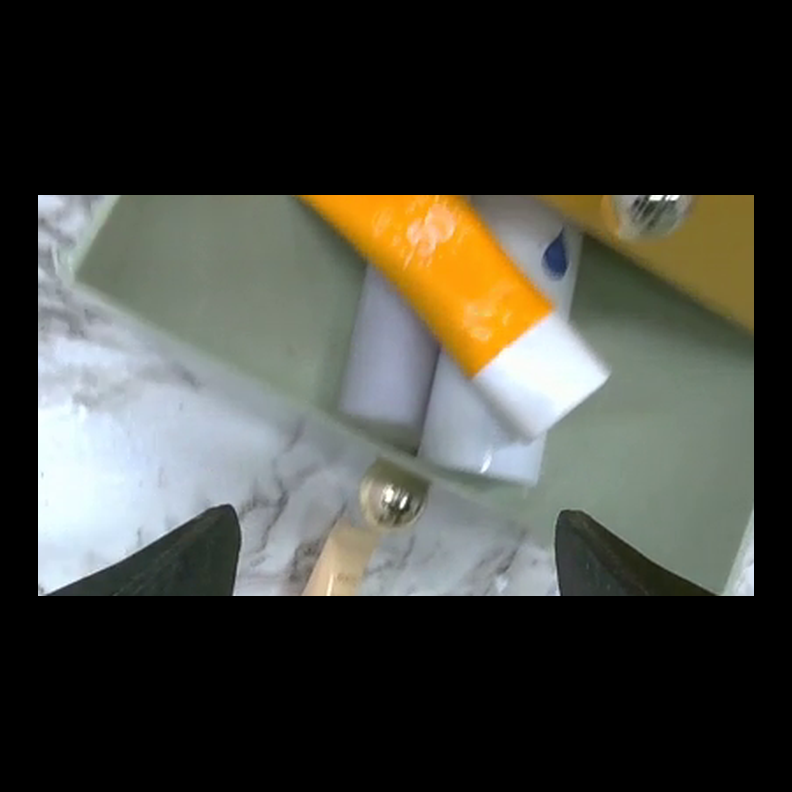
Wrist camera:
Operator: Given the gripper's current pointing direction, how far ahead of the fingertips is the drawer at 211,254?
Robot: Roughly 9.0 centimeters.
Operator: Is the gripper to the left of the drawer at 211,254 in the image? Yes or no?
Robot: No.
